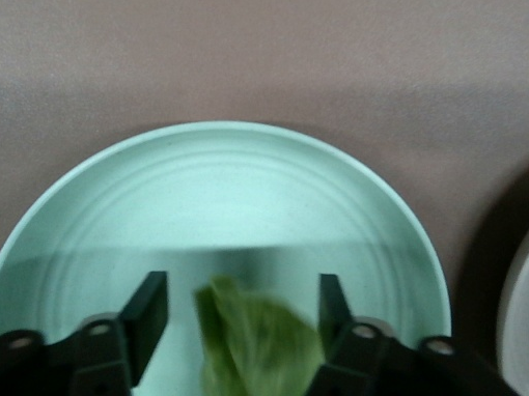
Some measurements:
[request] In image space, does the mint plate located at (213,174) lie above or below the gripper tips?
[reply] Above.
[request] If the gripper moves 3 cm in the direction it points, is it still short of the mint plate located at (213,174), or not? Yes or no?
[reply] No.
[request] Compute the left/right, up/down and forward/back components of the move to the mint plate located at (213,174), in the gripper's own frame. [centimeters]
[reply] Left by 1.3 cm; up by 5.1 cm; forward by 1.3 cm.
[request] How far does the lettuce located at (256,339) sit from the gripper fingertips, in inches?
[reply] 0.6 in.
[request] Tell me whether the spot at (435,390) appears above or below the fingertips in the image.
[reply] Below.
